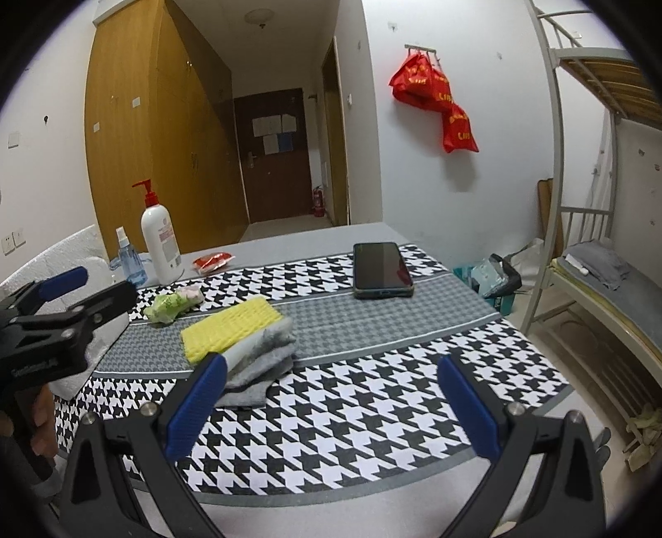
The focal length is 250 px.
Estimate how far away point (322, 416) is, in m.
0.172
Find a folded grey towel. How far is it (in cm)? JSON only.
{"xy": [260, 360], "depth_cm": 20.3}
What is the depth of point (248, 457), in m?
0.141
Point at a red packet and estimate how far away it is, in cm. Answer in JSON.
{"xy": [213, 260], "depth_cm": 41.7}
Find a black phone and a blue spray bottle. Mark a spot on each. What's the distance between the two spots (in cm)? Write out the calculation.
Black phone: at (382, 269), depth ≈ 35.1 cm
Blue spray bottle: at (128, 257), depth ≈ 39.4 cm
Offset in the image plane ≈ 48.7 cm
Depth offset = 39.4 − 35.1 = 4.3 cm
Distance = √(offset in the image plane² + depth offset²) = √(48.7² + 4.3²) = 48.9 cm
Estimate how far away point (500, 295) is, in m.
1.250
